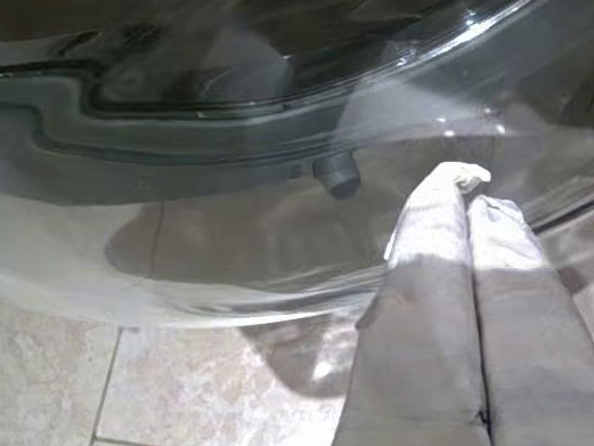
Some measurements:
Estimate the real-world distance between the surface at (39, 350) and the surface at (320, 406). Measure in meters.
0.274m

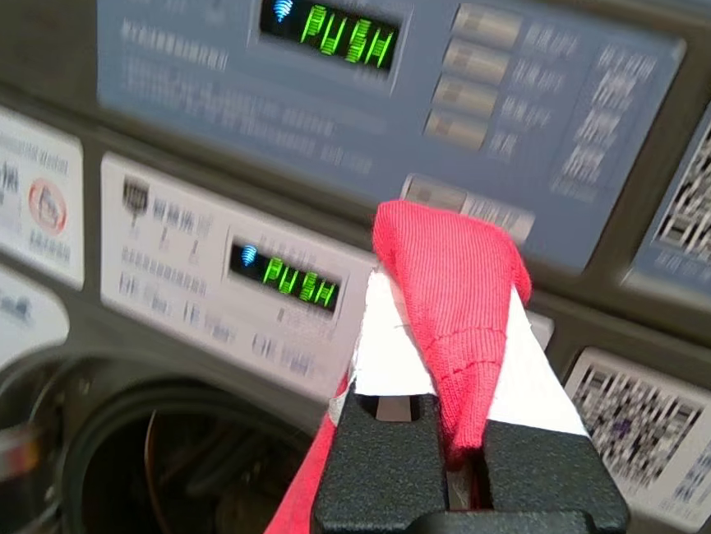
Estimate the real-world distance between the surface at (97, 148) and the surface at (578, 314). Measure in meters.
0.293m

